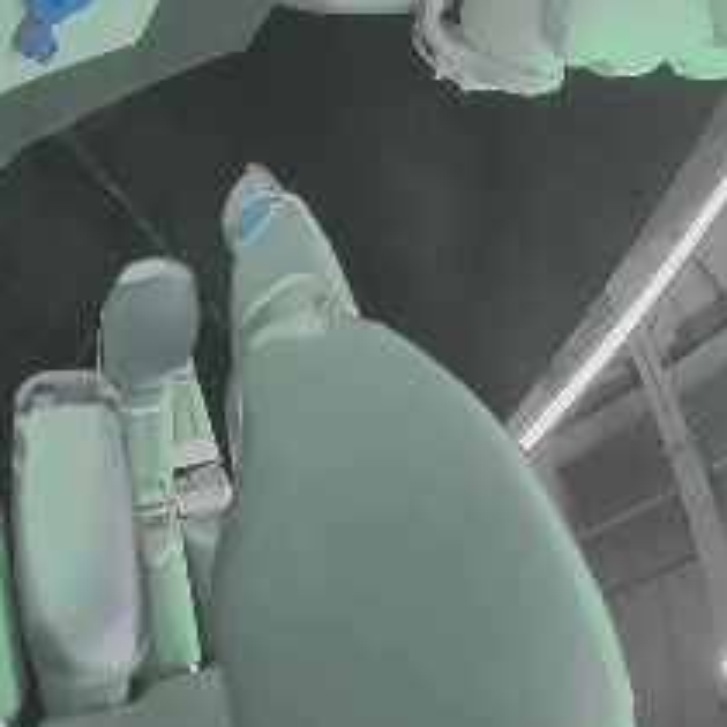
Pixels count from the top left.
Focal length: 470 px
Q1. From where this photo was taken, how far away is pixel (167, 36)?
A1. The camera is 404mm from pixel (167, 36).

Q2. Depth ordering question: pixel (212, 119) in front of pixel (441, 250) relative to the camera? Write 1 for yes and 0 for no.
A2. 1

Q3. distance camera pixel (649, 379)
A3. About 2602mm from the camera.

Q4. Determine the distance from pixel (15, 344) to pixel (212, 188).
A4. Close to 476mm.

Q5. Say the depth of pixel (212, 188).
A5. The depth is 915mm.

